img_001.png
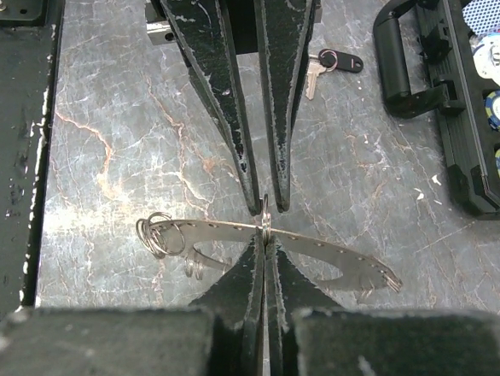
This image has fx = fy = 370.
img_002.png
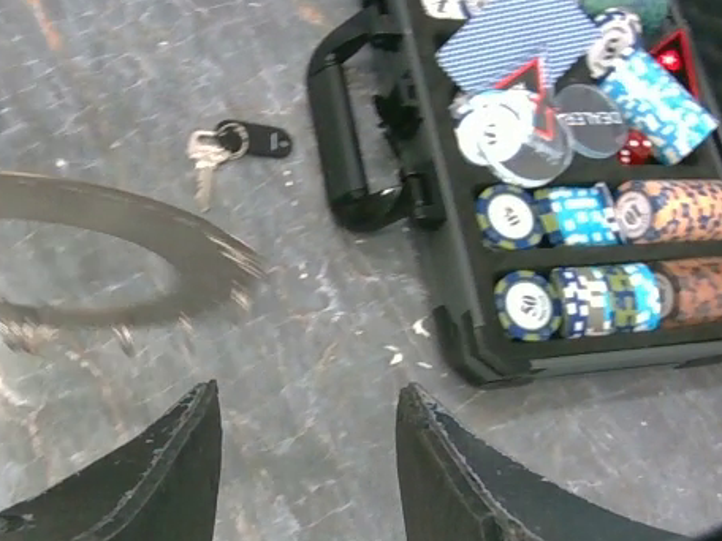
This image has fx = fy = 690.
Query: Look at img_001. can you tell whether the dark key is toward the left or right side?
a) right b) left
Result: a)
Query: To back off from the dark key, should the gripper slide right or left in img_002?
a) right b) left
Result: a)
